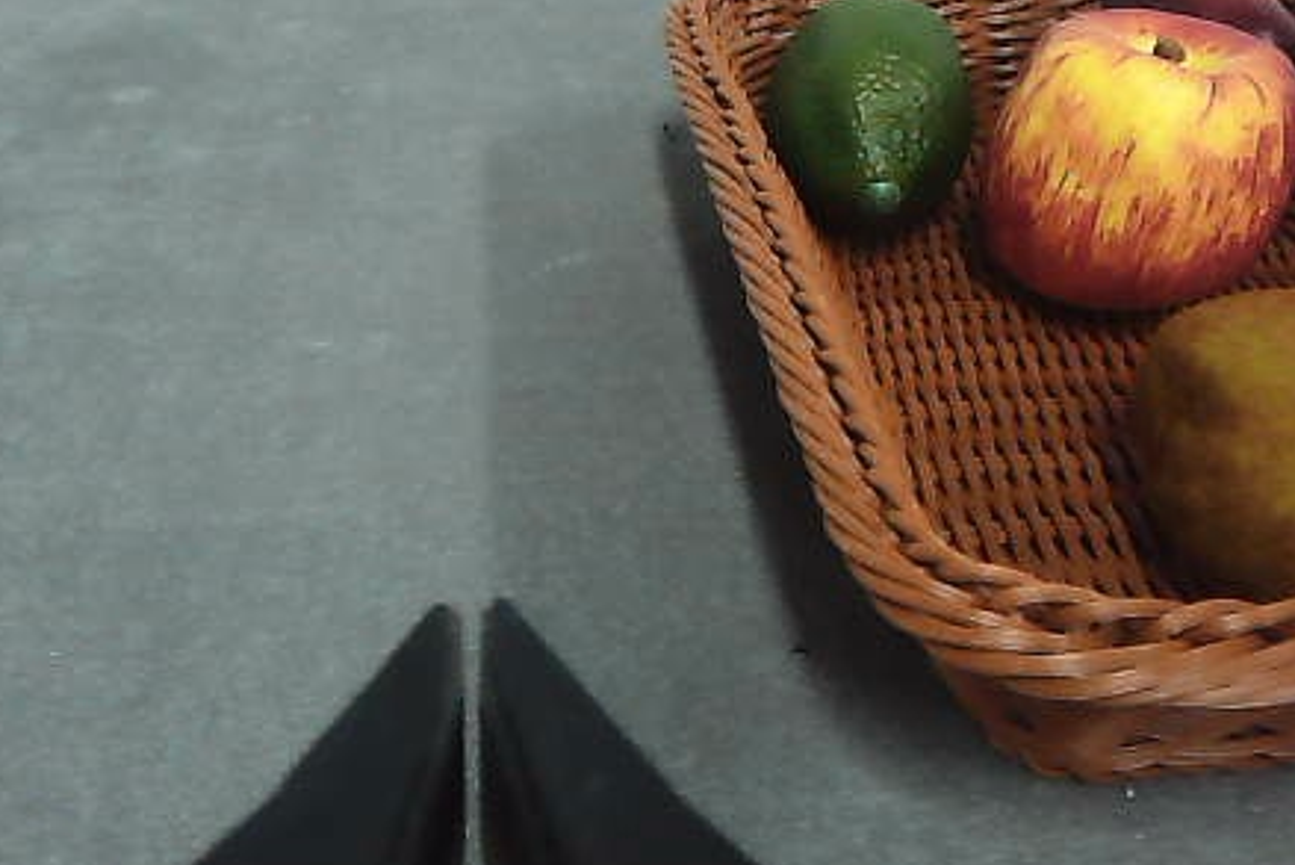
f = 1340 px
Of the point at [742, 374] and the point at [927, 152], the point at [742, 374] is lower.
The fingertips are 0.12 metres off the table.
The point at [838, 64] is 0.06 metres above the table.
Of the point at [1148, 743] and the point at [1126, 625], the point at [1148, 743] is lower.
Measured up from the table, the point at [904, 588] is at 0.06 metres.
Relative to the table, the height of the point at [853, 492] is 0.06 metres.
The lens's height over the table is 0.21 metres.
